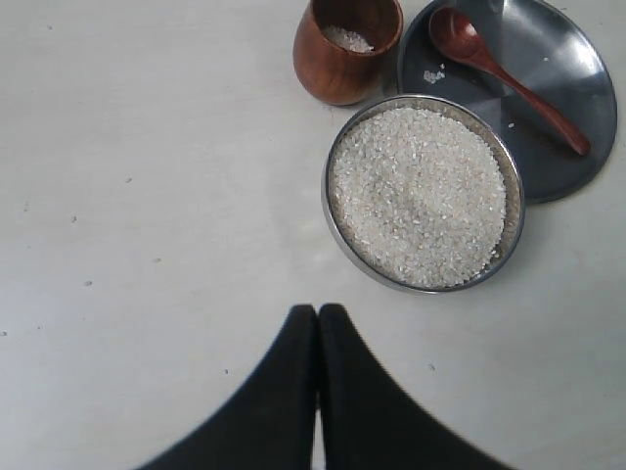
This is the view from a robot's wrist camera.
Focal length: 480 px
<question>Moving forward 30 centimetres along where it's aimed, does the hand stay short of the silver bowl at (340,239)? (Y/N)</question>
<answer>N</answer>
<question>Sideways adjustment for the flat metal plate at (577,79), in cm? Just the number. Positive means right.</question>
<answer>+23.8</answer>
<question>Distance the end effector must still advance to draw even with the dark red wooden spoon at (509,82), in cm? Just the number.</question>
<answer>33.0</answer>
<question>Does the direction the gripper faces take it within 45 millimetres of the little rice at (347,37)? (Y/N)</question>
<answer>N</answer>
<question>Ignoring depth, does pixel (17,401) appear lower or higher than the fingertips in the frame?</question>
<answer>lower</answer>
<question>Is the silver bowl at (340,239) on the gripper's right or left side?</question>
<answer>right</answer>
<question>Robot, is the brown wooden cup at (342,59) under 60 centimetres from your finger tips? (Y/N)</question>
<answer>Y</answer>
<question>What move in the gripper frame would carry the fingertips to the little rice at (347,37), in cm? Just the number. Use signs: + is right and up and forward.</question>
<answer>+2.7, +6.8, +30.7</answer>
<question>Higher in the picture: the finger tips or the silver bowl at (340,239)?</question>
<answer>the silver bowl at (340,239)</answer>
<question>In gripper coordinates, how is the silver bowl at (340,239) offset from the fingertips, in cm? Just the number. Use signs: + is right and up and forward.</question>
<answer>+1.6, -4.7, +17.2</answer>
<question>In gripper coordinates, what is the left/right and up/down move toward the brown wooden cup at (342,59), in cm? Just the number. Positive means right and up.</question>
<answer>+1.9, +5.5</answer>
